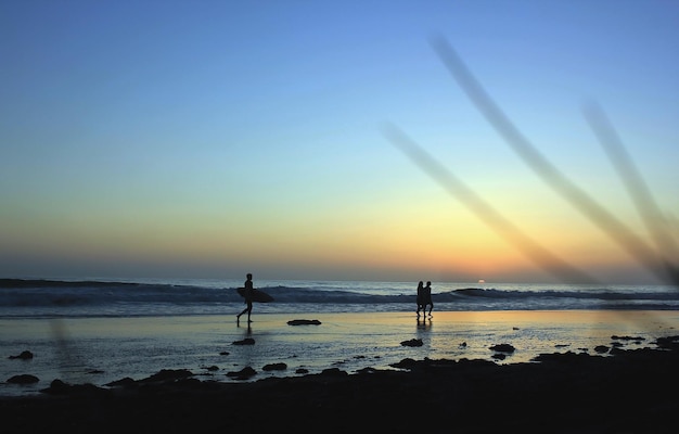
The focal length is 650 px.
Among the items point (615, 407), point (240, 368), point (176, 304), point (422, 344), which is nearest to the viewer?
point (615, 407)

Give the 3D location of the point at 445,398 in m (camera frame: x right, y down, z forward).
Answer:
(1.56, 2.68, 9.56)

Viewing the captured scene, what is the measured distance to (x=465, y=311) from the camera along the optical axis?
39.4 metres

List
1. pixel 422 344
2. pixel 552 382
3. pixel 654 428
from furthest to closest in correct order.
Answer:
pixel 422 344
pixel 552 382
pixel 654 428

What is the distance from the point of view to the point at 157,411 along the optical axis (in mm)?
8609

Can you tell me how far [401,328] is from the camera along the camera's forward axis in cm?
2427

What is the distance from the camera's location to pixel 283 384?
10547 millimetres

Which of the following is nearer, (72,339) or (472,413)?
(472,413)

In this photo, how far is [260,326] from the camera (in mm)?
24359

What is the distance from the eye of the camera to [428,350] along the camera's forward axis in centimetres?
1661

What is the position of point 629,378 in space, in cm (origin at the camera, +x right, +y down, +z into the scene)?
(493, 274, 1101)

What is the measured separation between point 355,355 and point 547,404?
23.2 feet

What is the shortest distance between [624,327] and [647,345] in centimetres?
835

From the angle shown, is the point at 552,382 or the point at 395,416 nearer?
the point at 395,416

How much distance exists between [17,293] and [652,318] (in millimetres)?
39087

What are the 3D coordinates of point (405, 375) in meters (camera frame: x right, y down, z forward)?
(1.19, 2.89, 11.77)

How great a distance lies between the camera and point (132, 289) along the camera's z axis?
44.5 meters

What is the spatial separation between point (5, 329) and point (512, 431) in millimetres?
18603

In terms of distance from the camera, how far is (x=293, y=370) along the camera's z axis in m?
13.0

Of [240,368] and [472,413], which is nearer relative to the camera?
[472,413]

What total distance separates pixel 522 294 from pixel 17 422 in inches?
2398

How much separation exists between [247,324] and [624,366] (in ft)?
49.2

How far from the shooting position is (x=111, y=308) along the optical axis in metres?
32.3
